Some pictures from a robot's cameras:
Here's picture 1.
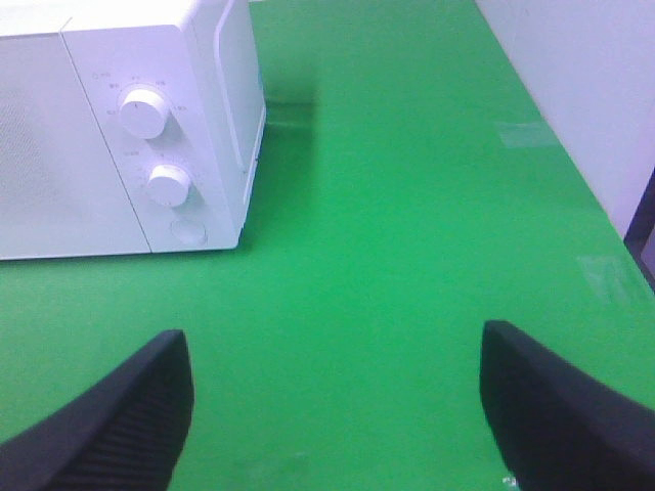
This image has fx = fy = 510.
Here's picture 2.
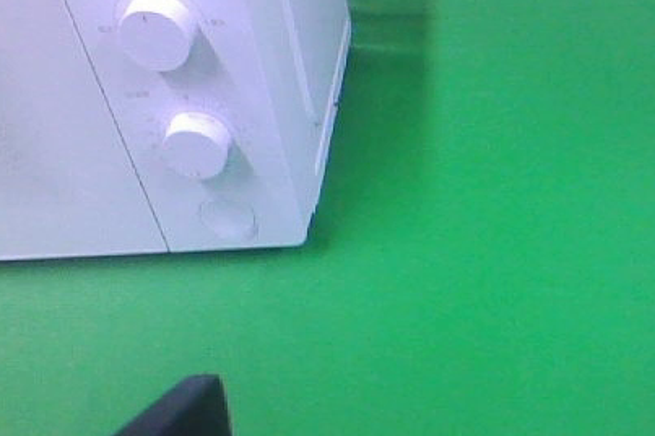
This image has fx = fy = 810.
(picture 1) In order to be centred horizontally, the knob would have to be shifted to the right.
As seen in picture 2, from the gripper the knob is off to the left.
